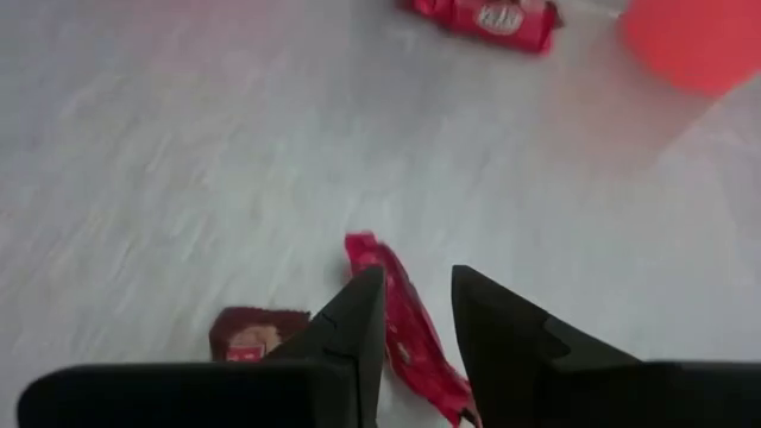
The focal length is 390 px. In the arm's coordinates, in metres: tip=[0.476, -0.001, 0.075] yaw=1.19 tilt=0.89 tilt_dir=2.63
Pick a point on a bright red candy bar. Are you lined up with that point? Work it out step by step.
Bright red candy bar: pixel (514, 23)
Going straight down, the gripper lands at: (376, 338)
Gap right in the image ≈ 0.094 m
Gap up in the image ≈ 0.220 m
Image right, in the arm's axes = (cos(yaw), sin(yaw)) = (cos(1.19), sin(1.19)) = (0.372, 0.928)
Image up, in the arm's axes = (-sin(yaw), cos(yaw)) = (-0.928, 0.372)
Move = gap right × image right + gap up × image up = 0.094 × (0.372, 0.928) + 0.220 × (-0.928, 0.372) = (-0.169, 0.169) m
Target = tip + move = (0.476, -0.001) + (-0.169, 0.169) = (0.307, 0.168) m
Distance to move = √((-0.169)² + 0.169²) = 0.239 m
Lined up (within 0.02 m)? 0.239 ≥ 0.02, so no
